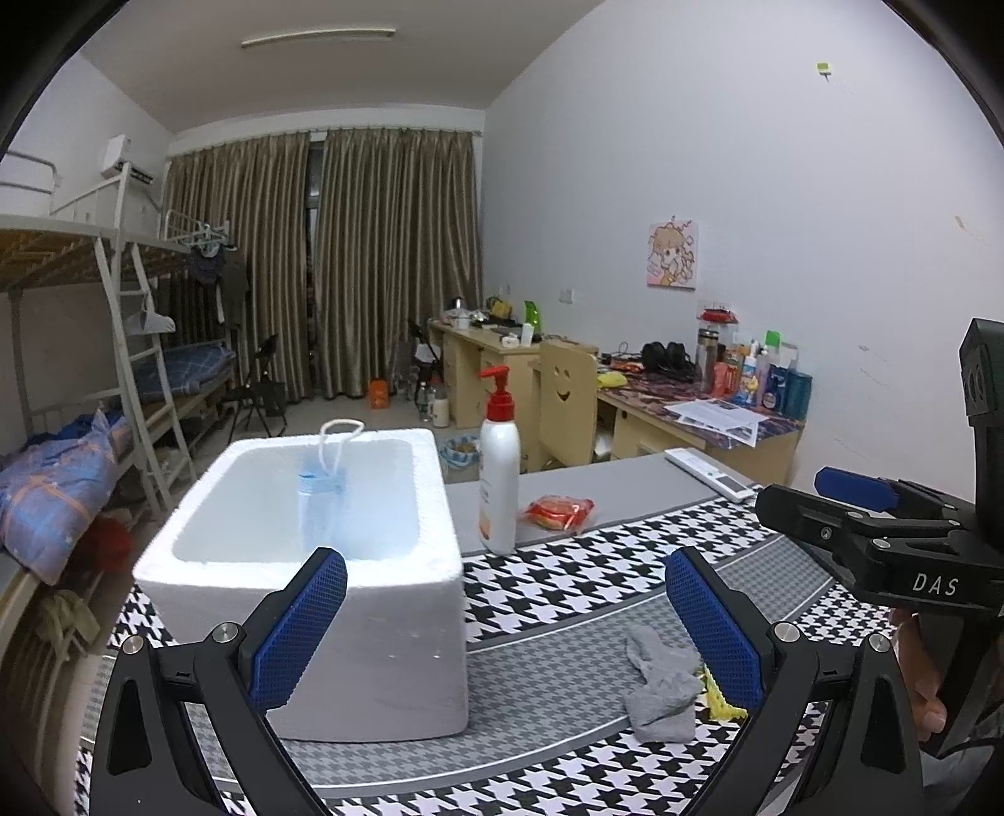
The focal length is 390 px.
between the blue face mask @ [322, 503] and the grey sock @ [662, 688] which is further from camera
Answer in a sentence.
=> Between the blue face mask @ [322, 503] and the grey sock @ [662, 688], the more distant from the lens is the blue face mask.
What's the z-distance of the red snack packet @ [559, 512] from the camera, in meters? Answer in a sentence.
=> The distance between the lens and the red snack packet @ [559, 512] is 0.45m.
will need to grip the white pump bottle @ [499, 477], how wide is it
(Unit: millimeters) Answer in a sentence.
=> The width across the white pump bottle @ [499, 477] works out to 40mm.
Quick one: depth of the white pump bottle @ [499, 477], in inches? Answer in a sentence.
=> The camera is separated from the white pump bottle @ [499, 477] by 15in.
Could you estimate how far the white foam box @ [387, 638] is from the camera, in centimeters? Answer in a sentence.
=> Measured from the camera, the white foam box @ [387, 638] is 15cm away.
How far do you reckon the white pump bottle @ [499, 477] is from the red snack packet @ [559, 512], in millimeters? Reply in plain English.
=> Straight-line distance, the white pump bottle @ [499, 477] to the red snack packet @ [559, 512]: 119mm.
